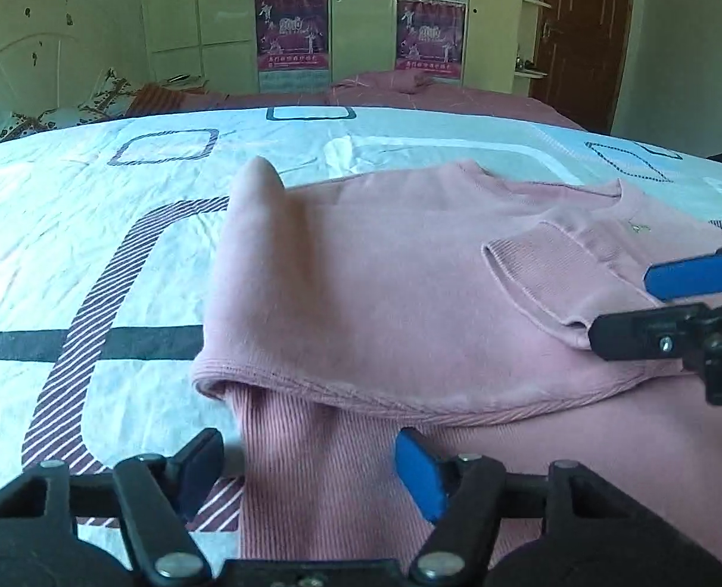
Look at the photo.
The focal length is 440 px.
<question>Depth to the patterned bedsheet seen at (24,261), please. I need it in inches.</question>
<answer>9.4 in.</answer>
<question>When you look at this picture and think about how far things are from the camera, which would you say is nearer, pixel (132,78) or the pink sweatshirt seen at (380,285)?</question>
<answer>The pink sweatshirt seen at (380,285).</answer>
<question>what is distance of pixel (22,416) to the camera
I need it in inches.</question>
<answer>5.7 in.</answer>
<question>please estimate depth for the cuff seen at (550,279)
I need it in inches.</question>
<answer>8.9 in.</answer>
